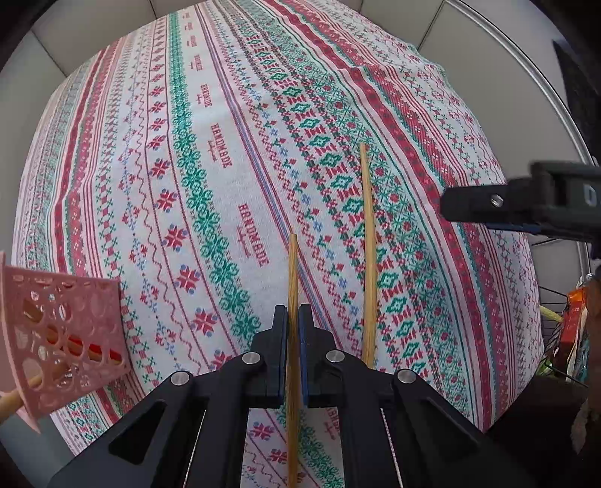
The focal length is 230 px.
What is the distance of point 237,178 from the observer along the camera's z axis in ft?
0.47

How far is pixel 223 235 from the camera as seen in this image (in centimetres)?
13.9

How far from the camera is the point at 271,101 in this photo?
15.6cm

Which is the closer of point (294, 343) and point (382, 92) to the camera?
point (294, 343)

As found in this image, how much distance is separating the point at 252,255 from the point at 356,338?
3.26 inches

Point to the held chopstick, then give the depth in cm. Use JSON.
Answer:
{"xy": [293, 300], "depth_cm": 12.4}

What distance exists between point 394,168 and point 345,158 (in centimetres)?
3.9

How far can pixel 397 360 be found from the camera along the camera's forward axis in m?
0.13

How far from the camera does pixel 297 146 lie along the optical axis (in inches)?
5.92

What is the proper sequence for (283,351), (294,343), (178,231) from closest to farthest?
(283,351), (294,343), (178,231)

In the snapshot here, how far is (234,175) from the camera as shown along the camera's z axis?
0.14 meters

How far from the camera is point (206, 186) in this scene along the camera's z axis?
0.469 ft

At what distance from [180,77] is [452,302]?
323mm

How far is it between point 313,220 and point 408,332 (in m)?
0.10

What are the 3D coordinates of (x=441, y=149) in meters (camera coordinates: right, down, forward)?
(0.130, -0.091, 0.159)

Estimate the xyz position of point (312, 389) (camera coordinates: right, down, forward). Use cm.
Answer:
(0.6, 4.3, 6.3)

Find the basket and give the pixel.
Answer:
(56, 338)

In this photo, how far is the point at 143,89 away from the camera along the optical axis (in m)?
0.16

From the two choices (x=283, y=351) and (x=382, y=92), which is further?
(x=382, y=92)
